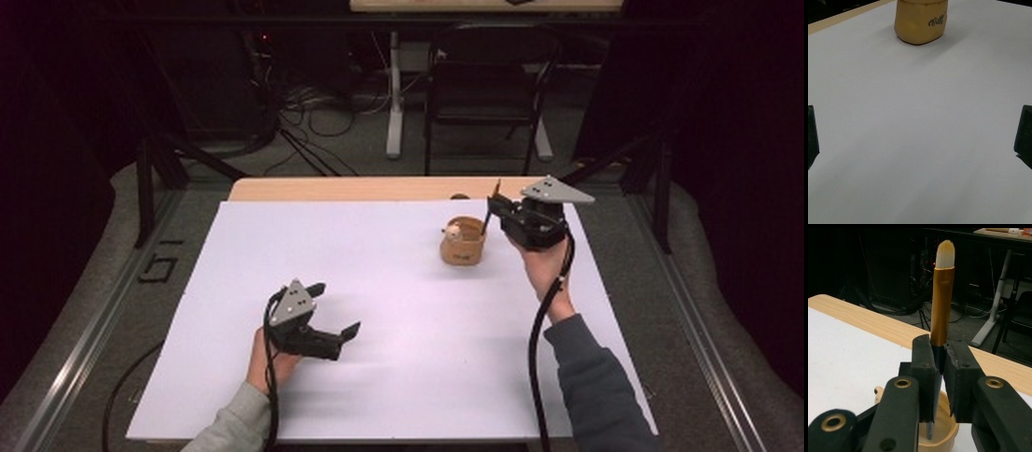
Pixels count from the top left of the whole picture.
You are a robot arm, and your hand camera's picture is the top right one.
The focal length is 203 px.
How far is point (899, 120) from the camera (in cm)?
20.4
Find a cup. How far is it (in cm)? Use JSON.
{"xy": [920, 22], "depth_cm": 29.0}
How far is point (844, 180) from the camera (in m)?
0.159
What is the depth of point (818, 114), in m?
0.213
